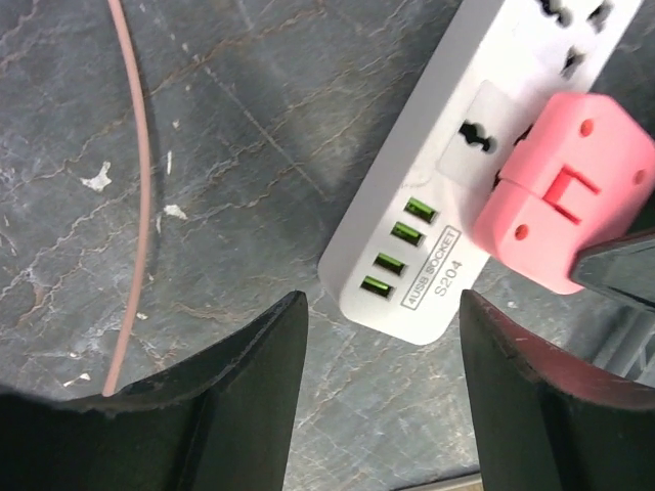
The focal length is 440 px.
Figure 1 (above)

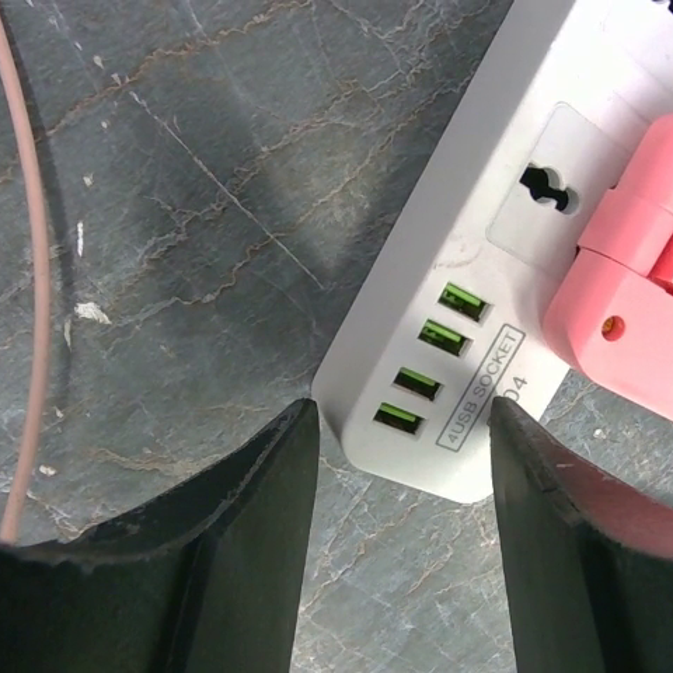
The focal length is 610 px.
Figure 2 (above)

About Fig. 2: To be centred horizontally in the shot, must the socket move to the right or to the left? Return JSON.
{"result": "left"}
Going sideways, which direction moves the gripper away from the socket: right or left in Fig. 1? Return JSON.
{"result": "left"}
